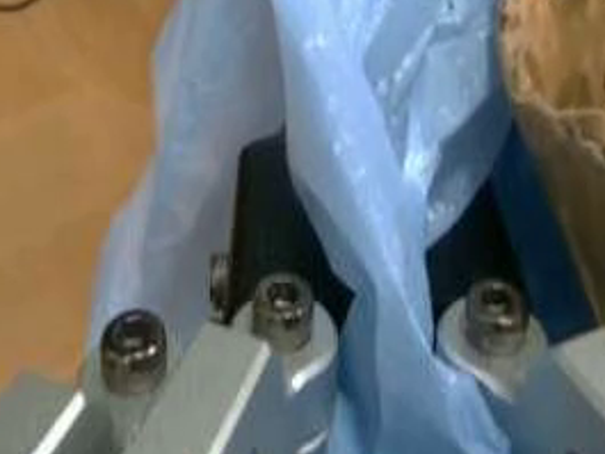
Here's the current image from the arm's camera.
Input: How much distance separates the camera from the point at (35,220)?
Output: Maybe 94.7 centimetres.
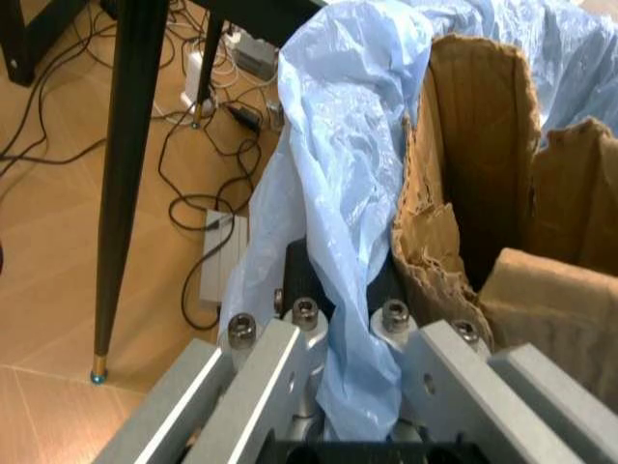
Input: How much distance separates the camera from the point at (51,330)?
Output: Maybe 72.7 centimetres.
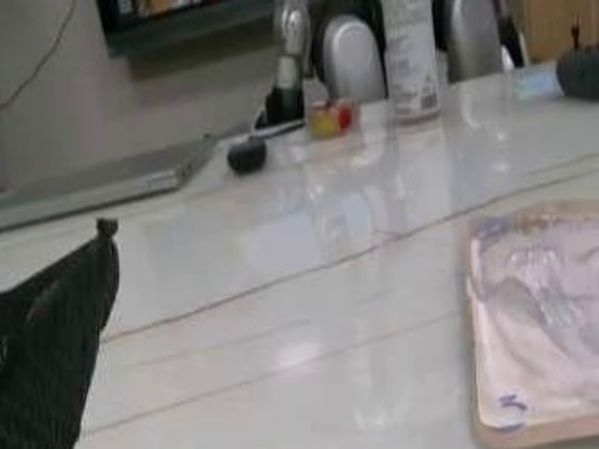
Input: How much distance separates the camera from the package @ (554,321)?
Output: Maybe 25.6 centimetres.
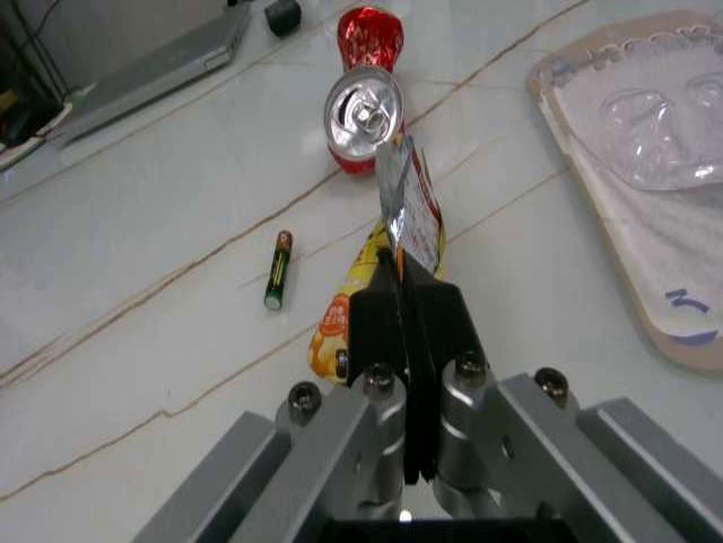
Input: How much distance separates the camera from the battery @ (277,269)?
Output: Maybe 21.5 centimetres.
